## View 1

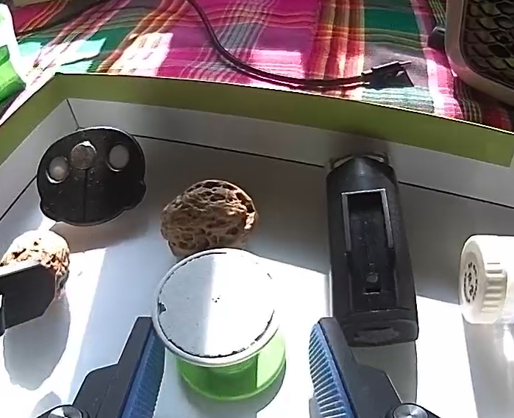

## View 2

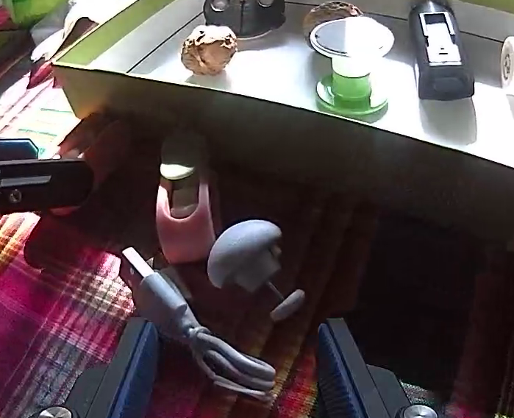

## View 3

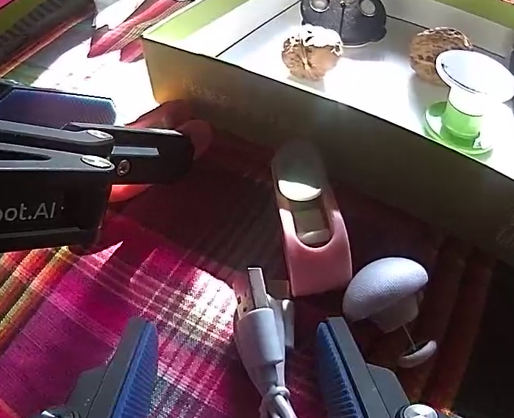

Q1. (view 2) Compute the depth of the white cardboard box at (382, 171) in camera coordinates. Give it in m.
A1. Roughly 0.141m.

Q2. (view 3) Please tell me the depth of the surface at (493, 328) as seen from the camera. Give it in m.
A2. Roughly 0.126m.

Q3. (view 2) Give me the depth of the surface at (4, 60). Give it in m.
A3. Roughly 0.286m.

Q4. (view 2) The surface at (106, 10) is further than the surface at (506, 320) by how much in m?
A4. Roughly 0.158m.

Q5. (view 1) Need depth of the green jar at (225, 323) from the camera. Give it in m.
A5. Roughly 0.105m.

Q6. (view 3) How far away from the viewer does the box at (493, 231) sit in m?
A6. Roughly 0.133m.

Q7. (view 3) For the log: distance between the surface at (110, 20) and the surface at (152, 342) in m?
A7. Roughly 0.212m.

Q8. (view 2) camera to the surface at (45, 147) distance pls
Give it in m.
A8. Roughly 0.211m.

